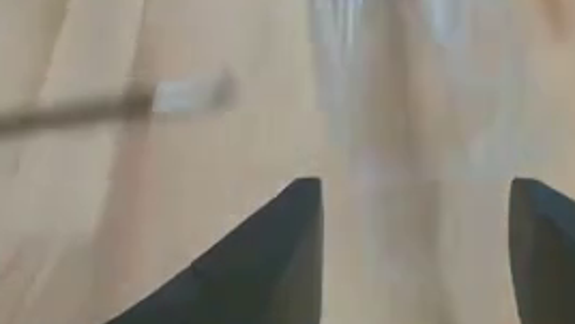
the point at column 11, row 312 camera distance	296 mm
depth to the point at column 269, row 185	305 mm
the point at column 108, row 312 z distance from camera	287 mm
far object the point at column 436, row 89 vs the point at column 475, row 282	The point at column 436, row 89
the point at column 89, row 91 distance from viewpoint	356 mm
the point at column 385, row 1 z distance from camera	353 mm
